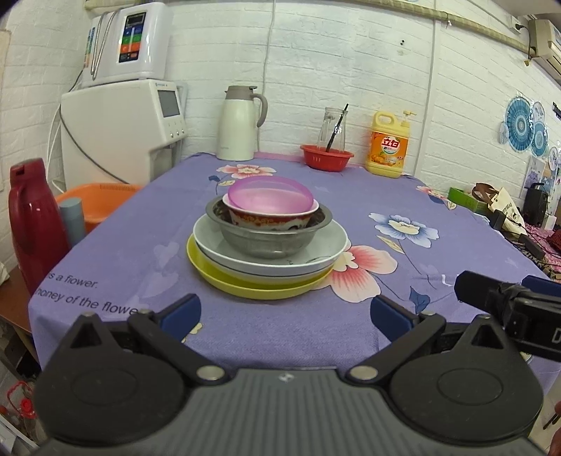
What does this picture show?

A black gripper reaches towards a stack of bowls on a table with a purple flowered cloth, in a room with white brick walls.

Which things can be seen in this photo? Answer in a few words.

Stacked bowls, thermos jug, yellow jug, red bottle, flowered tablecloth, gripper

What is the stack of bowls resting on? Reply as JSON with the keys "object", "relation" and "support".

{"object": "stack of bowls", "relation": "on", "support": "purple flowered tablecloth"}

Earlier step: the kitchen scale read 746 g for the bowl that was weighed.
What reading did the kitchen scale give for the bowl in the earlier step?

The kitchen scale read 746 g.

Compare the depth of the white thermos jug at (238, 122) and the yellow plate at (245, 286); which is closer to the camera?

Going with the yellow plate.

